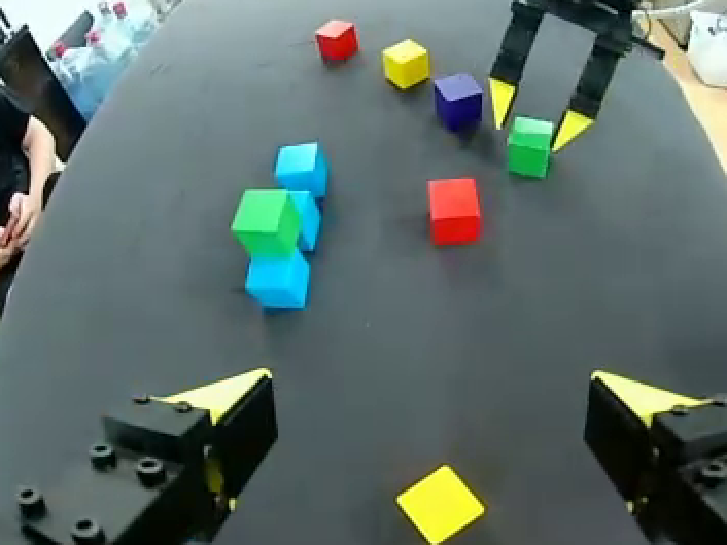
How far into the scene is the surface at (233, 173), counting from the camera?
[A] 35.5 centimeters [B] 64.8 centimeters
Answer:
[A] 35.5 centimeters
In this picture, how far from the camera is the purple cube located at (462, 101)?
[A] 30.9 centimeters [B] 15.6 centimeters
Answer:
[A] 30.9 centimeters
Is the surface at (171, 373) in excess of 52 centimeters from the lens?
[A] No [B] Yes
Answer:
[A] No
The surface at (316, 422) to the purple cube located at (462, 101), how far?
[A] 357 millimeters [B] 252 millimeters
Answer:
[B] 252 millimeters
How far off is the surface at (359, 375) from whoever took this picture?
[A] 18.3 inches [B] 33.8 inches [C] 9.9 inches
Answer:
[C] 9.9 inches
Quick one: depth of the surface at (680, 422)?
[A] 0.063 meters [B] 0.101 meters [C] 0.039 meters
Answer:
[A] 0.063 meters
